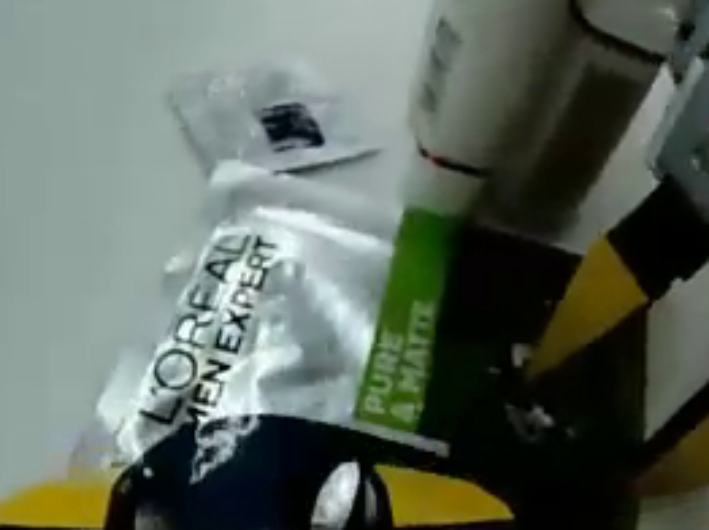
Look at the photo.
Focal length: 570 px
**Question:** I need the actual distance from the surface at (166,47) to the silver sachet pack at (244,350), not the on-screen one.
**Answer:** approx. 15.0 cm

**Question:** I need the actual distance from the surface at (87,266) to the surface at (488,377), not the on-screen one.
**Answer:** approx. 12.4 cm

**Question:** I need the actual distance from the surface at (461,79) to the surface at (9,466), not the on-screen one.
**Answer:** approx. 15.6 cm

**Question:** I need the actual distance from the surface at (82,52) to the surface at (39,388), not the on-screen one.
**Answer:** approx. 15.8 cm

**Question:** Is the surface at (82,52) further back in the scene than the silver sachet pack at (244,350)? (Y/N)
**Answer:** Y

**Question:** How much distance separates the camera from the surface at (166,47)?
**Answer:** approx. 23.0 cm

